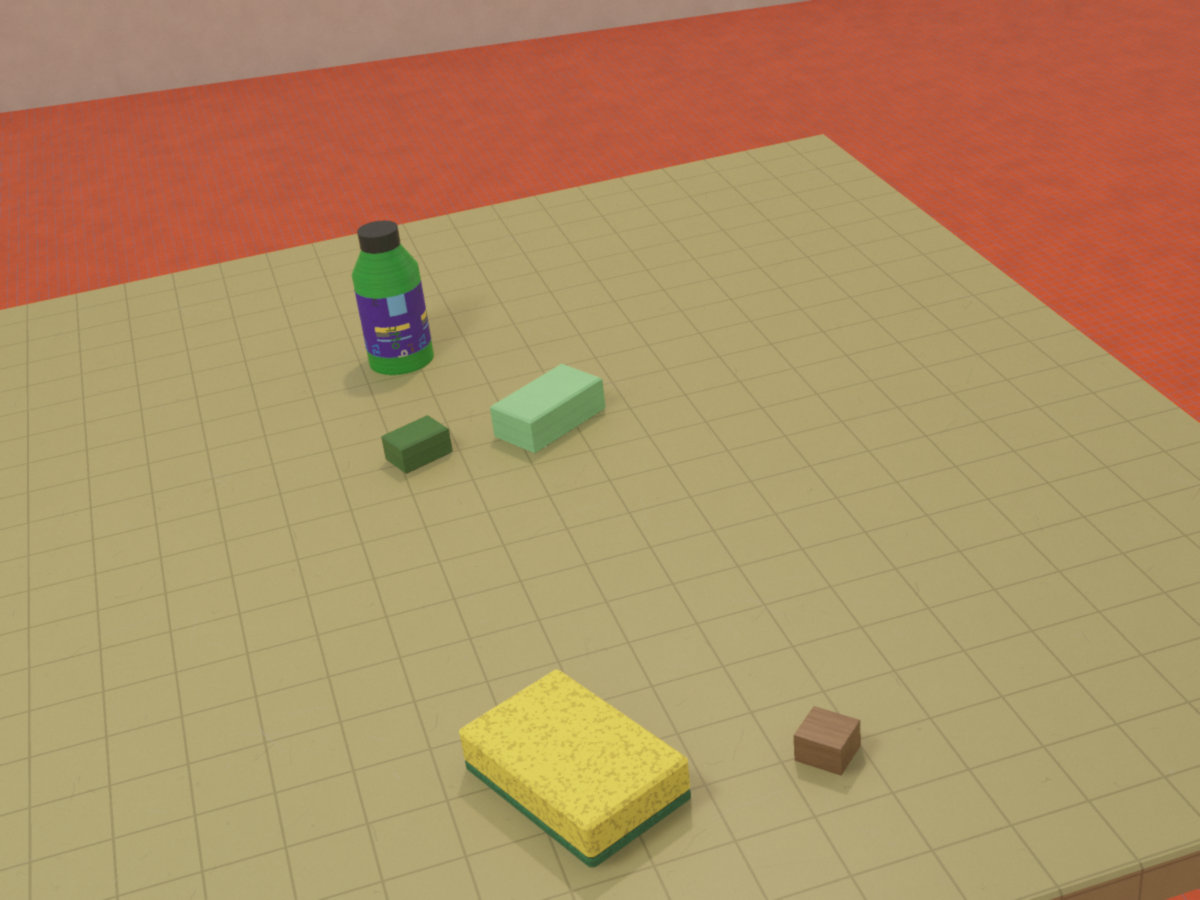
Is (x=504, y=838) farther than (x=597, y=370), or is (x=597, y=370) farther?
(x=597, y=370)

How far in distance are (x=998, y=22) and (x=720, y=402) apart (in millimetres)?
3015

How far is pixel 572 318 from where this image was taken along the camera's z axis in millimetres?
1261

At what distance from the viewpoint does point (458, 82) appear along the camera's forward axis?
3863 mm

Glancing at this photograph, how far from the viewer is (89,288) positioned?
10.015ft

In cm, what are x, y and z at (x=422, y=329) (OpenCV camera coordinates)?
(-13.3, -9.0, 120.4)

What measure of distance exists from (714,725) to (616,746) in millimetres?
70

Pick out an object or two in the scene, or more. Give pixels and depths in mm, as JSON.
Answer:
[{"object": "block", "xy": [827, 740], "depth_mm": 801}]

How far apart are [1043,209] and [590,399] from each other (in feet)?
6.64

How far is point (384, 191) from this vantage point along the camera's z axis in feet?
10.89

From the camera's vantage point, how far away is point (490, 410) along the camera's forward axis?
3.626 ft

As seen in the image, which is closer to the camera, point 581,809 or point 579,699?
point 581,809

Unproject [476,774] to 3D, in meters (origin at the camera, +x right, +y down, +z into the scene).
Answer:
(-0.063, 0.166, 0.827)

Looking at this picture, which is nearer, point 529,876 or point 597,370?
point 529,876

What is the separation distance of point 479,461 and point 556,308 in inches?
8.88

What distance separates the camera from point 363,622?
952 mm

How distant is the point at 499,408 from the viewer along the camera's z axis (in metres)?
1.10

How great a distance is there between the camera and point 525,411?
3.582ft
